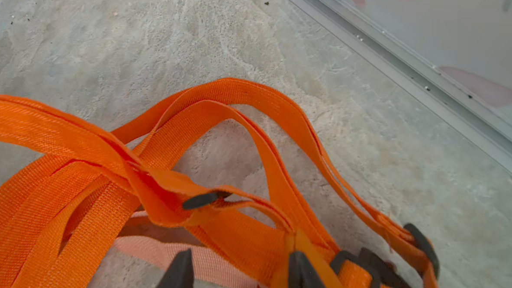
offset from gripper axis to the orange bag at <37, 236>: left: 133 millimeters and down: 66 millimeters
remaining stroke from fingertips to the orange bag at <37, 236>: 66 millimeters
